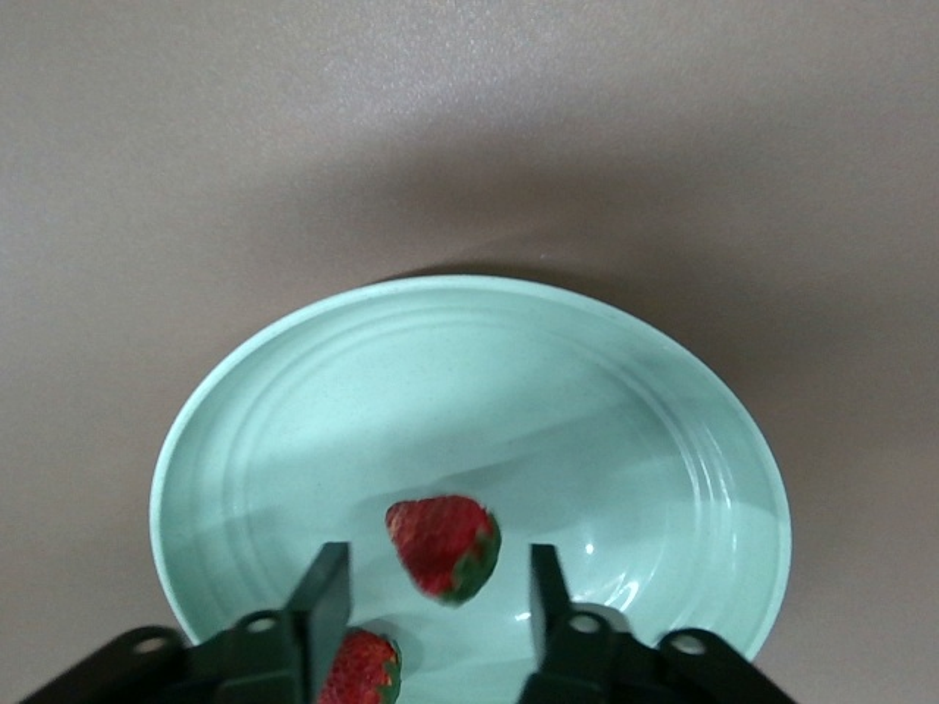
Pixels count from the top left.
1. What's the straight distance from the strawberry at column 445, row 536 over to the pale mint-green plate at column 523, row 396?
approx 4.7 cm
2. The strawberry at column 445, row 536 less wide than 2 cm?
no
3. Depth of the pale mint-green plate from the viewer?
It's 17.6 cm away.
